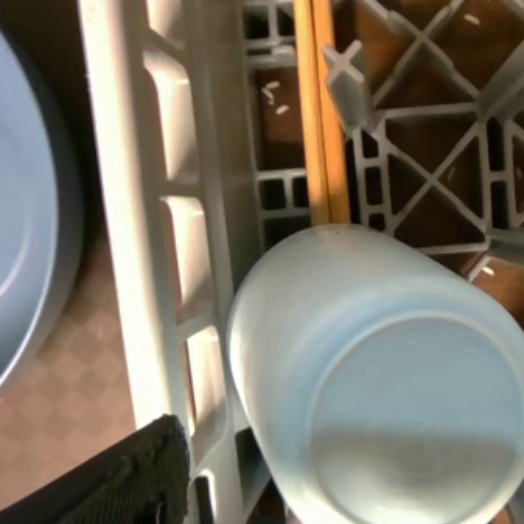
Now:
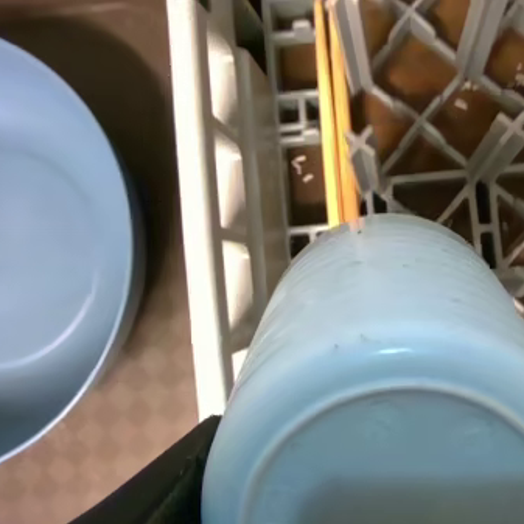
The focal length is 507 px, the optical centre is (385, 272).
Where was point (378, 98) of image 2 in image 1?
[370, 8]
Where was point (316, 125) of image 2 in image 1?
[291, 42]
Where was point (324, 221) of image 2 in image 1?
[301, 166]
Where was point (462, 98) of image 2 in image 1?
[474, 10]
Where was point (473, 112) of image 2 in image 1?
[487, 28]
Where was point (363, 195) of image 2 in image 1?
[348, 132]
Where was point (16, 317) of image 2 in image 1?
out of view
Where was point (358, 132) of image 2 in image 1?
[341, 51]
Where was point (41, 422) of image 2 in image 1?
out of view
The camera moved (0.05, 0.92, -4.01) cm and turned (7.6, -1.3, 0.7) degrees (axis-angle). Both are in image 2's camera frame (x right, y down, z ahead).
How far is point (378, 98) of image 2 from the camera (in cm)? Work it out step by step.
In image 1: (370, 8)
Lens distortion: small
With the camera's turn undone = (370, 8) rotated by (-7.6, 1.3, -0.7) degrees = (379, 89)
Parallax in y = 89 - 98 = -9 px, too small to triangulate
Estimated depth ≈ 24.9 cm
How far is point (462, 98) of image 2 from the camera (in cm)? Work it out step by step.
In image 1: (474, 10)
Lens distortion: small
With the camera's turn undone = (474, 10) rotated by (-7.6, 1.3, -0.7) degrees = (478, 88)
Parallax in x = 478 - 462 = 16 px
Pixels from centre = 478 - 385 = 93 px
Depth = (focal length * move right - pixels from centre * move ahead) / parallax = (507 * 0.05 - 93 * (-4.01)) / 16 = (25.35 - (-372.93)) / 16 = 398.28 / 16 = 24.9 cm
